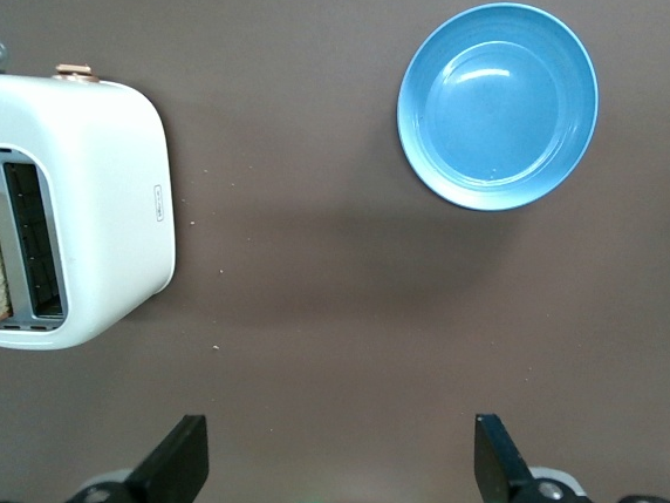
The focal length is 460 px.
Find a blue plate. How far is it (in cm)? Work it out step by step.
Location: (497, 111)
Edges: (497, 4), (497, 209)
Apparent size = 209 - 4 = 205 px
True size ≈ 19.7 cm
Distance from the camera = focal length × true size / apparent size = 460 × 19.7 / 205 = 44.2 cm
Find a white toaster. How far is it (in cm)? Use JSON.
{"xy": [82, 205], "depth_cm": 35.3}
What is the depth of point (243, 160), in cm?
49.5
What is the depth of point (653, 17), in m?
0.45
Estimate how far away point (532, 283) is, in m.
0.53
